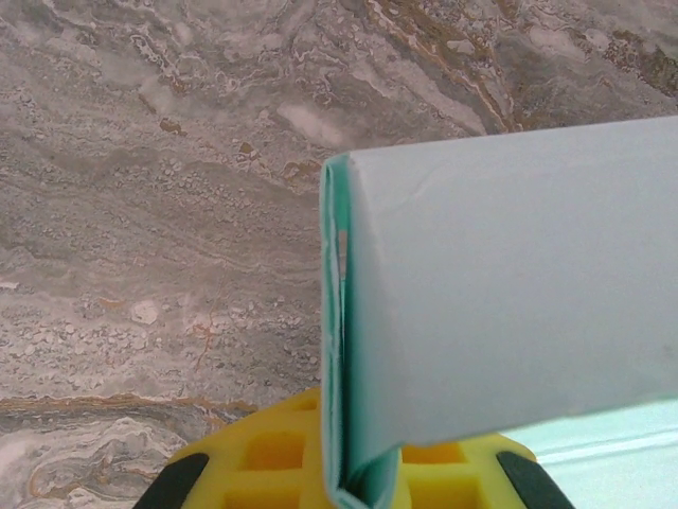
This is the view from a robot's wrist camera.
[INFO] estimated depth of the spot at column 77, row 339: 17.1 centimeters
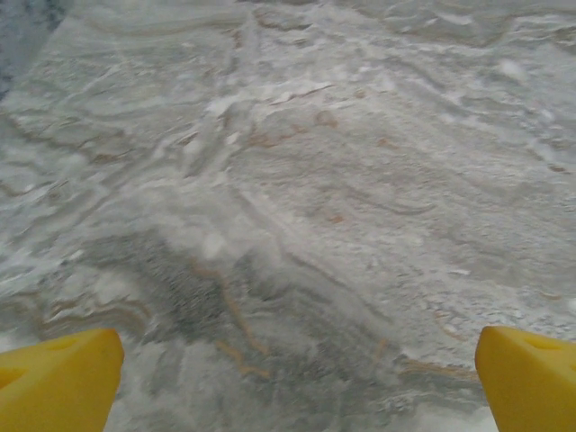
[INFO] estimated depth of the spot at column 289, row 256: 18.0 centimeters
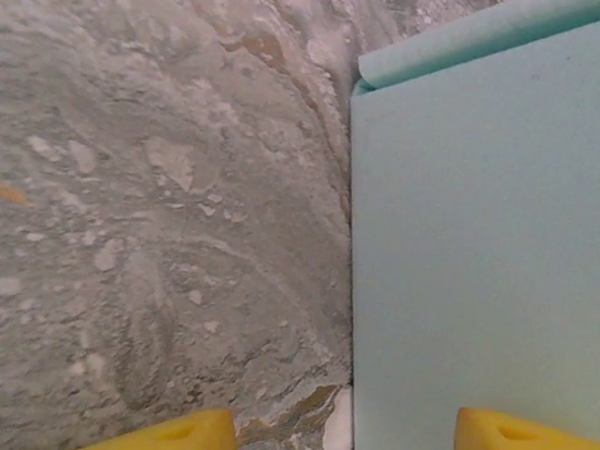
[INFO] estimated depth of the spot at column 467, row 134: 10.1 centimeters
